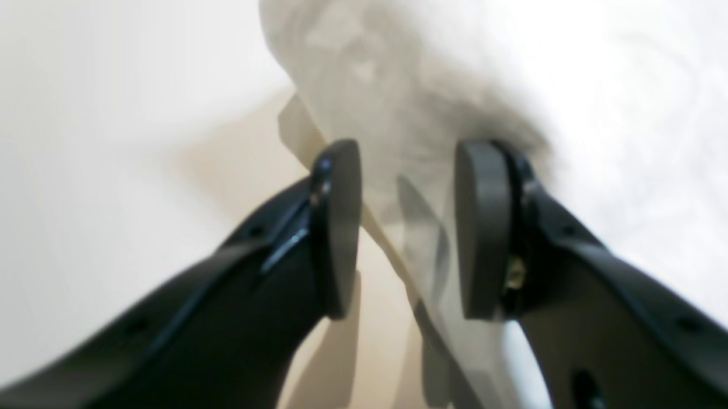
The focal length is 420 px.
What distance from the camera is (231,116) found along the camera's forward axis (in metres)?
0.200

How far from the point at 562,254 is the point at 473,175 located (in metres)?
0.026

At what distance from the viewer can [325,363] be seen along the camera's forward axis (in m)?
0.161

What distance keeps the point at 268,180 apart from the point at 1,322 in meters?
0.117

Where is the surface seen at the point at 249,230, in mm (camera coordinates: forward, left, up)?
(89, 23, -5)

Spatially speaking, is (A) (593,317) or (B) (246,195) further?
(B) (246,195)

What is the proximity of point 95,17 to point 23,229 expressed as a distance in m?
0.111

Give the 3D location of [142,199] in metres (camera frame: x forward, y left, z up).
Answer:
(0.194, 0.093, 0.002)

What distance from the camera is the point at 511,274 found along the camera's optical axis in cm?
9.0

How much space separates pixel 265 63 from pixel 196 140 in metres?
0.048

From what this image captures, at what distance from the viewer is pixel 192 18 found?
0.221 m

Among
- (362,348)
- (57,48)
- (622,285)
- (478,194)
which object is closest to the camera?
(622,285)

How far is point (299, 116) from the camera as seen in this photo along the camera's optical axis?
0.639 feet

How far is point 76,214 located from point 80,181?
15mm

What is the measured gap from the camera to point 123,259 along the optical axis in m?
0.187

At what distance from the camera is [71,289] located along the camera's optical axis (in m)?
0.186

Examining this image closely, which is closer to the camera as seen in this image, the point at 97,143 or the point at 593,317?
the point at 593,317

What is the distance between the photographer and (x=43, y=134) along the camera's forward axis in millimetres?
211

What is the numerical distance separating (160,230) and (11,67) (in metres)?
0.123

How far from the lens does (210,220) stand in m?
0.186

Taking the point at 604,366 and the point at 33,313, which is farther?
the point at 33,313

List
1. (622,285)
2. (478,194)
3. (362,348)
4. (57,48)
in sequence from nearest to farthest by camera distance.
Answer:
(622,285) < (478,194) < (362,348) < (57,48)

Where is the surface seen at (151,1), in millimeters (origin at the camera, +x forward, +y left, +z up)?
(228, 108, 105)
